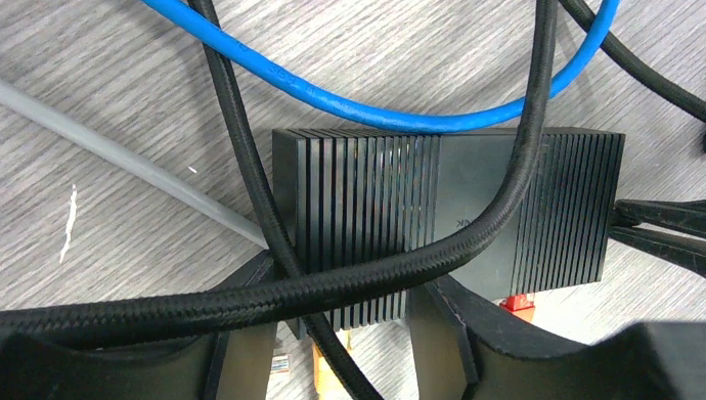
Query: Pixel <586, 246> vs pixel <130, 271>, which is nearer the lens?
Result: pixel <130, 271>
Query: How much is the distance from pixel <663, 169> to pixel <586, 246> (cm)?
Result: roughly 8.9 centimeters
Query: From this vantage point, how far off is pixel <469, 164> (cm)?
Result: roughly 15.2 centimeters
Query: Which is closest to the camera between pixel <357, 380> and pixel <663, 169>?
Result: pixel <357, 380>
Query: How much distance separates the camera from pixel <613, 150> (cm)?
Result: roughly 17.8 centimeters
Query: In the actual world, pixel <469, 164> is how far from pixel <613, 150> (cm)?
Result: roughly 7.1 centimeters
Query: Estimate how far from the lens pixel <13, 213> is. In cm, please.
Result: roughly 13.4 centimeters
